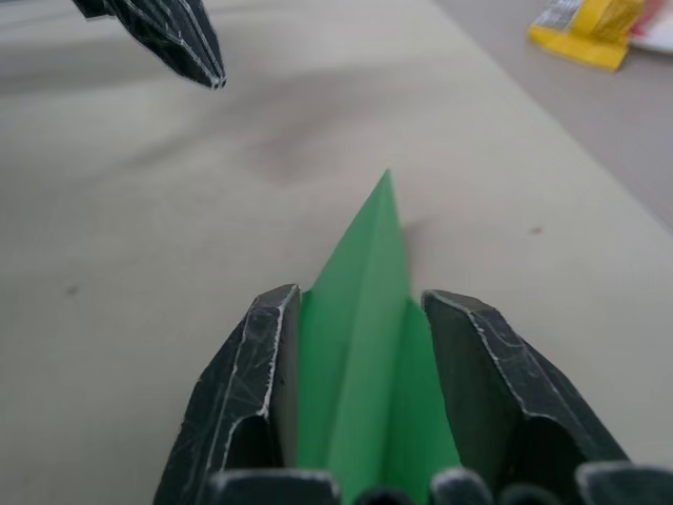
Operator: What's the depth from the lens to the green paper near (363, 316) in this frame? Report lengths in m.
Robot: 0.117 meters, roughly.
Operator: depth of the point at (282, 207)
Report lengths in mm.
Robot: Somewhere near 215 millimeters.
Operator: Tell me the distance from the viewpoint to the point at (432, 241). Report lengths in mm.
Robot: About 201 millimeters from the camera.
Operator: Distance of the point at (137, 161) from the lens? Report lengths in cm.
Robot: 23.5 centimeters from the camera.
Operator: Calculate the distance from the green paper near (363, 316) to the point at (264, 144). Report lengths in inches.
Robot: My estimate is 6.2 inches.
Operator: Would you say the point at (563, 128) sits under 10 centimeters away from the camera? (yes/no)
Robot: No.
